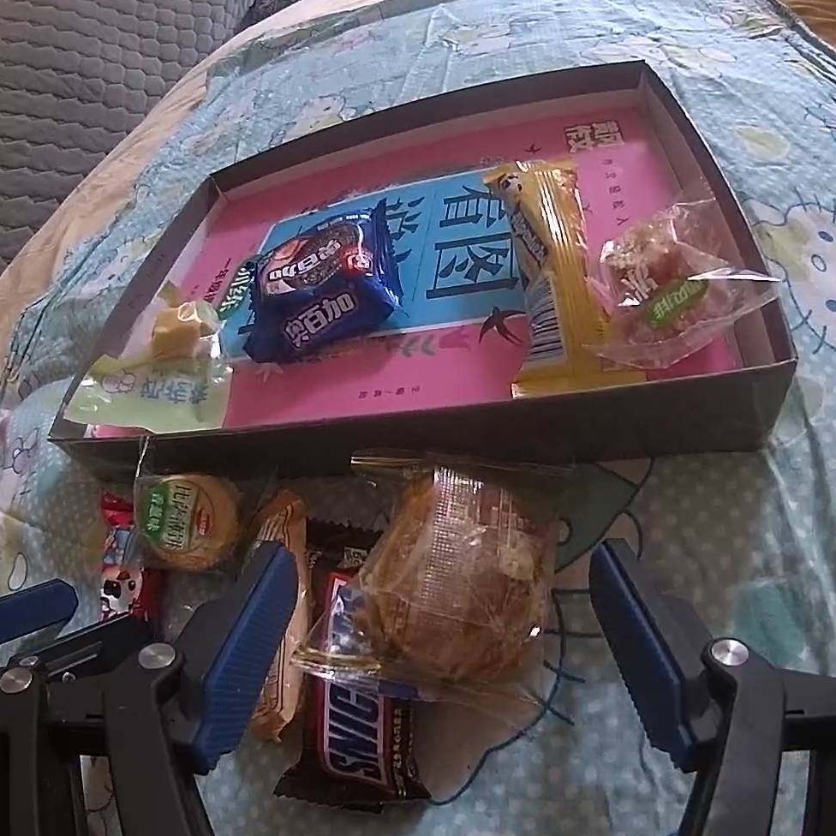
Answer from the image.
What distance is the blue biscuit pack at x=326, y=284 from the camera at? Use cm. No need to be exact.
From the lens, the blue biscuit pack at x=326, y=284 is about 20 centimetres away.
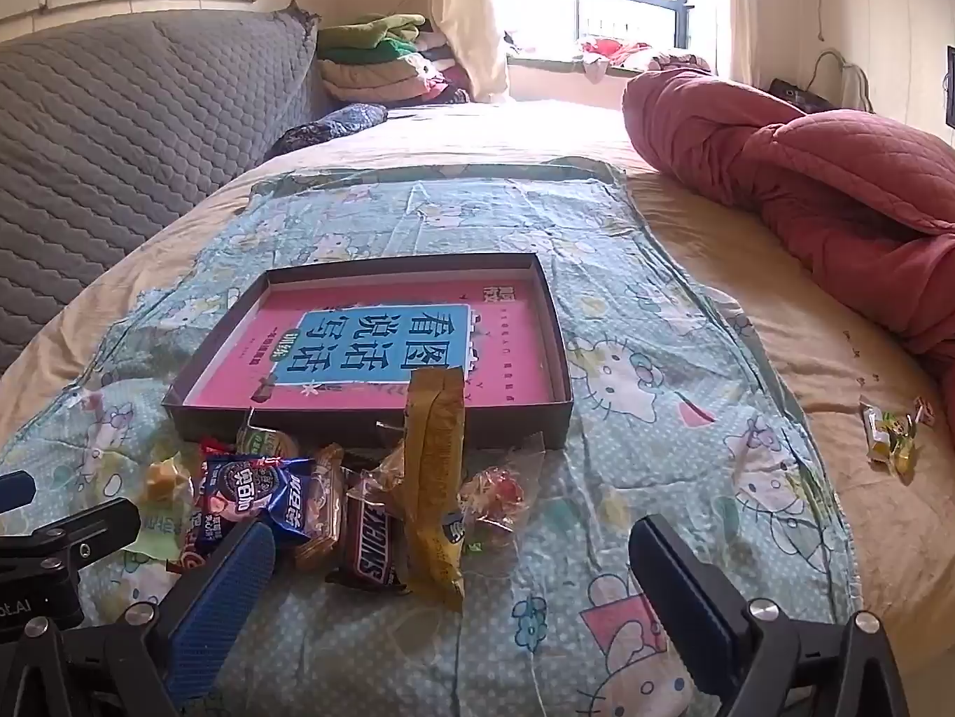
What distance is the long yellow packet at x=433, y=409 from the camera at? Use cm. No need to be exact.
From the lens, the long yellow packet at x=433, y=409 is about 19 centimetres away.
